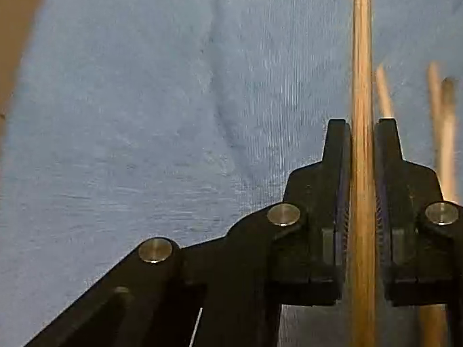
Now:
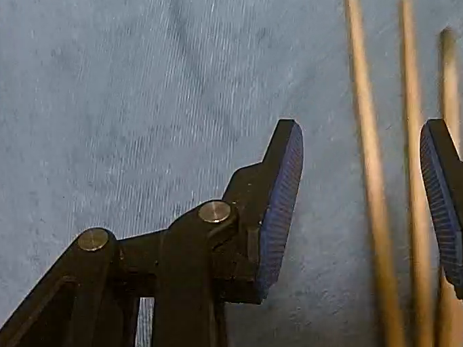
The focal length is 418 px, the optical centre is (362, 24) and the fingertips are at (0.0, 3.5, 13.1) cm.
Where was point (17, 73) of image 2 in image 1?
[90, 185]
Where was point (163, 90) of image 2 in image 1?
[220, 187]
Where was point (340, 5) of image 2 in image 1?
[370, 81]
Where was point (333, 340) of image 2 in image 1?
out of view
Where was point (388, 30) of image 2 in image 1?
[418, 99]
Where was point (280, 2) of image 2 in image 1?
[314, 89]
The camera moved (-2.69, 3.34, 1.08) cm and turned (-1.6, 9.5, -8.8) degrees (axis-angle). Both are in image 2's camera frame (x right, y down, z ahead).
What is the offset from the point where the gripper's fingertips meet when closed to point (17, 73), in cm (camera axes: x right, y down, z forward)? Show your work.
Same point in image 1: (90, 185)
Lens distortion: too large to triangulate
Depth by eye: about 14.3 cm
Right of the camera: about -15.9 cm
Down from the camera: about 2.3 cm
From the fingertips = (right, down, depth) - fingertips = (-15.9, 2.3, 14.3) - (0.0, 3.5, 13.1) = (-15.9, -1.2, 1.2) cm
Between the fingers? no
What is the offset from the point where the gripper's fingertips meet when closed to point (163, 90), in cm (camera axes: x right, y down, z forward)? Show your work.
Same point in image 1: (220, 187)
Lens distortion: too large to triangulate
Depth by eye: about 16.7 cm
Right of the camera: about -8.8 cm
Down from the camera: about 2.9 cm
From the fingertips = (right, down, depth) - fingertips = (-8.8, 2.9, 16.7) - (0.0, 3.5, 13.1) = (-8.8, -0.6, 3.6) cm
Between the fingers? no
